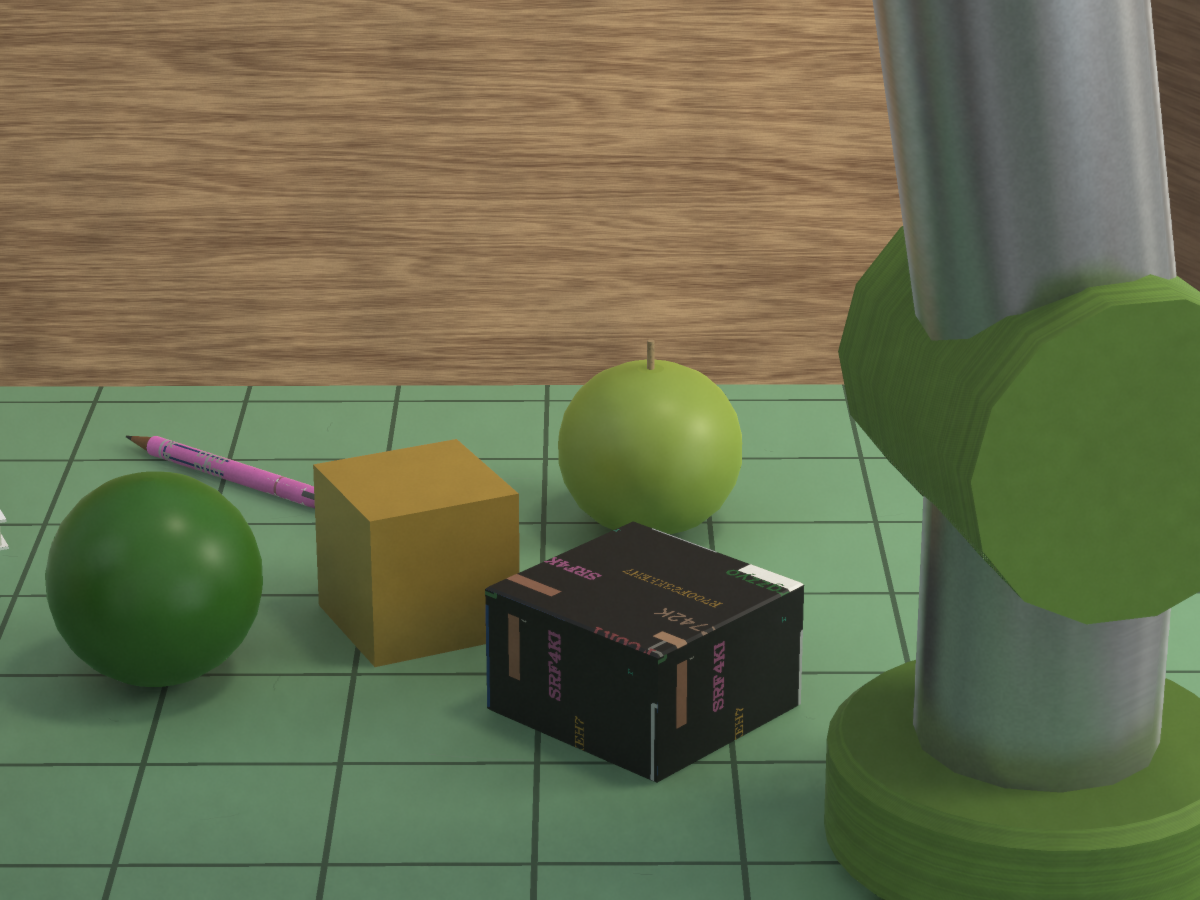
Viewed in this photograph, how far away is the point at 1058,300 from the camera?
2.405ft

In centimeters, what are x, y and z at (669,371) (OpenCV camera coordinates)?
(2.4, -2.7, 101.1)

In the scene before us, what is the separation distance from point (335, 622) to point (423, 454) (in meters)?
0.062

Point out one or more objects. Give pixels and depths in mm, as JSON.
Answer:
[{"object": "block", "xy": [412, 548], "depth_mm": 924}, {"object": "box", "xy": [644, 649], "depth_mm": 851}]

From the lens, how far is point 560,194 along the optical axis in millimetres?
1443

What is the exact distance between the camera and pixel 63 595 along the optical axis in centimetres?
89.3

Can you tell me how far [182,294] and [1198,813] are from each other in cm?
79.1

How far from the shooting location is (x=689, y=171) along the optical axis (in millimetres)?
1439

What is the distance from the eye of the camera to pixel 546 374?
58.25 inches

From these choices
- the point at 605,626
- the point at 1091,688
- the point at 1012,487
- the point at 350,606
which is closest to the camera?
the point at 1012,487

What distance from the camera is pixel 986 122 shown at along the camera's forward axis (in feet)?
2.347

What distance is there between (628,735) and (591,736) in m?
0.016

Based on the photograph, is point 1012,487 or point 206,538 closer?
point 1012,487

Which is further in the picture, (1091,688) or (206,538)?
(206,538)

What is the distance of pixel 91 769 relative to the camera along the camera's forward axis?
87.2cm

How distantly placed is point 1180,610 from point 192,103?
63.5cm

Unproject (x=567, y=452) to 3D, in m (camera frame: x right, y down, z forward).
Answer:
(-0.011, 0.001, 1.009)

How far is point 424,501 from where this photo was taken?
0.929m
